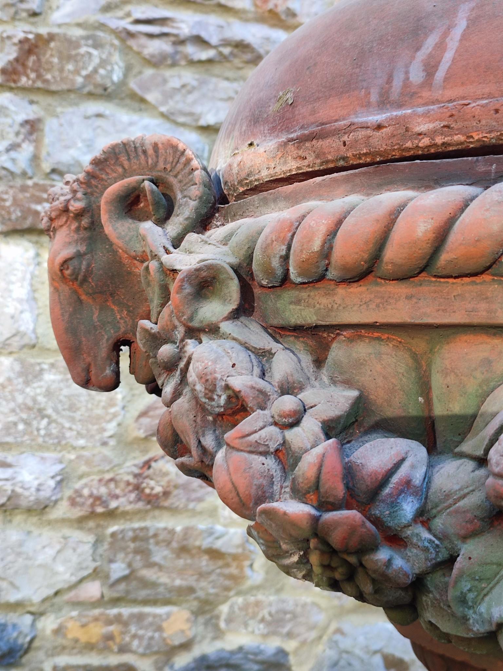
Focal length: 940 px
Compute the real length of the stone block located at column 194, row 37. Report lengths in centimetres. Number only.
25.1
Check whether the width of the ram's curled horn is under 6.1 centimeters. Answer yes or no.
no
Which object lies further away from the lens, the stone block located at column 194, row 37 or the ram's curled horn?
stone block
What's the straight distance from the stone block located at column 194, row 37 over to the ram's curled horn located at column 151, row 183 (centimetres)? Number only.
64.3
